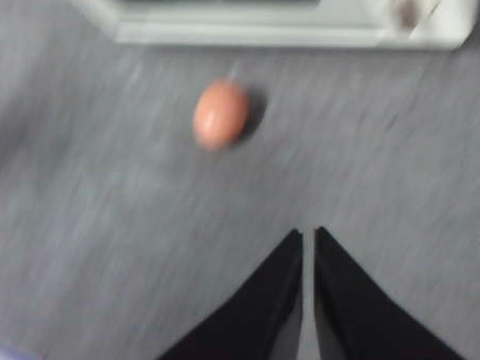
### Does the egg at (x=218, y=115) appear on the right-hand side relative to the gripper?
No

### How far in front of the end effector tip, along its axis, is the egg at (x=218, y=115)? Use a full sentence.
The along-axis distance from the fingertips to the egg at (x=218, y=115) works out to 25.9 centimetres.

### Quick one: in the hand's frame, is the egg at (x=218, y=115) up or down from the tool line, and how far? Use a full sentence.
In the gripper's own frame, the vertical correction needed to align with the egg at (x=218, y=115) is 5.8 centimetres down.

